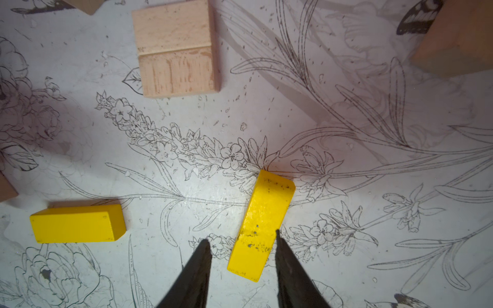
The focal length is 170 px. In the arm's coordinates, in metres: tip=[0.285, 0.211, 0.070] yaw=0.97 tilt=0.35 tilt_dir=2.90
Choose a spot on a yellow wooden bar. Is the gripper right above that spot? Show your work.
Yellow wooden bar: at (274, 188)
Spot straight below the gripper: (251, 208)
Error right in the picture: about 0.019 m
Error up in the picture: about 0.017 m
Picture right, in the arm's axes = (cos(yaw), sin(yaw)) = (cos(0.97), sin(0.97)) = (0.565, 0.825)
Picture up, in the arm's axes = (-sin(yaw), cos(yaw)) = (-0.825, 0.565)
Move = error right * picture right + error up * picture up = 0.019 * (0.565, 0.825) + 0.017 * (-0.825, 0.565) = (-0.003, 0.025) m
Target = tip + move = (0.285, 0.211) + (-0.003, 0.025) = (0.282, 0.236) m
Distance to move = sqrt((-0.003)^2 + 0.025^2) = 0.025 m
Lined up (within 0.02 m)? 0.025 >= 0.02, so no
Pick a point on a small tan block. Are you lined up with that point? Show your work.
Small tan block: at (175, 73)
Spot straight below the gripper: (251, 208)
Error right in the picture: about -0.059 m
Error up in the picture: about 0.099 m
Picture right, in the arm's axes = (cos(yaw), sin(yaw)) = (cos(0.97), sin(0.97)) = (0.565, 0.825)
Picture up, in the arm's axes = (-sin(yaw), cos(yaw)) = (-0.825, 0.565)
Move = error right * picture right + error up * picture up = -0.059 * (0.565, 0.825) + 0.099 * (-0.825, 0.565) = (-0.115, 0.007) m
Target = tip + move = (0.285, 0.211) + (-0.115, 0.007) = (0.170, 0.218) m
Distance to move = sqrt((-0.115)^2 + 0.007^2) = 0.115 m
Lined up (within 0.02 m)? 0.115 >= 0.02, so no
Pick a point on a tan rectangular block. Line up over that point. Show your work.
Tan rectangular block: at (175, 26)
Spot straight below the gripper: (251, 208)
Error right in the picture: about -0.057 m
Error up in the picture: about 0.129 m
Picture right, in the arm's axes = (cos(yaw), sin(yaw)) = (cos(0.97), sin(0.97)) = (0.565, 0.825)
Picture up, in the arm's axes = (-sin(yaw), cos(yaw)) = (-0.825, 0.565)
Move = error right * picture right + error up * picture up = -0.057 * (0.565, 0.825) + 0.129 * (-0.825, 0.565) = (-0.139, 0.026) m
Target = tip + move = (0.285, 0.211) + (-0.139, 0.026) = (0.146, 0.237) m
Distance to move = sqrt((-0.139)^2 + 0.026^2) = 0.141 m
Lined up before the move (within 0.02 m)? 0.141 >= 0.02, so no
